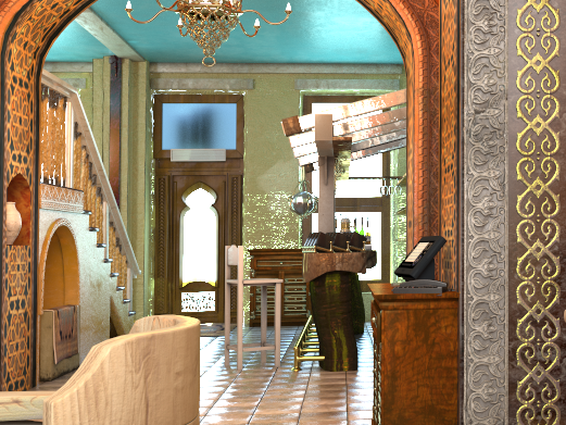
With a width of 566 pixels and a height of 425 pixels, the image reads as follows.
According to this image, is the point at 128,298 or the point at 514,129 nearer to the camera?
the point at 514,129

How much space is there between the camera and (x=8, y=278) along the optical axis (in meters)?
8.70

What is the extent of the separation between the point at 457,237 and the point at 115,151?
36.9ft

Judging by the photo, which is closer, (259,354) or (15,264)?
(15,264)

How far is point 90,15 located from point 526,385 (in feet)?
31.3

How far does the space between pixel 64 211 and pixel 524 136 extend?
256 inches

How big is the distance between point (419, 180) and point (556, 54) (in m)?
3.20

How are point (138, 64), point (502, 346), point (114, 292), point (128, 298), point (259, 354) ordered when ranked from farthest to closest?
point (138, 64) → point (128, 298) → point (114, 292) → point (259, 354) → point (502, 346)

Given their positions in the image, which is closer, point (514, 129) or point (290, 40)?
point (514, 129)

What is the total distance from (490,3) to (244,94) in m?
11.5

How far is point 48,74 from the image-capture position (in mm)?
9832

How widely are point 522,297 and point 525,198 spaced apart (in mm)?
544

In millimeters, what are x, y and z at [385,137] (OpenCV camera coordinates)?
(1432, -1051, 12934)

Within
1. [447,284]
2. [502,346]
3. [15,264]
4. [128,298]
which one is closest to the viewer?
[502,346]

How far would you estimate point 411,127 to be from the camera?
28.4 feet

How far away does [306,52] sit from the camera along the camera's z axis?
15.2 meters

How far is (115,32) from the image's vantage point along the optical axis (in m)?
13.9

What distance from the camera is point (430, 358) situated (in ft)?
16.5

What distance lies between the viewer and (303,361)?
34.8ft

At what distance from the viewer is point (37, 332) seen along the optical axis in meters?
9.49

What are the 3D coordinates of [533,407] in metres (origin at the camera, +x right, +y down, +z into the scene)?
(1.39, 1.06, 4.90)

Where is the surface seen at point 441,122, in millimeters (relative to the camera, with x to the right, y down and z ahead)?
(1027, -588, 5949)

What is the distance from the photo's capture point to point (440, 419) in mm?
5015
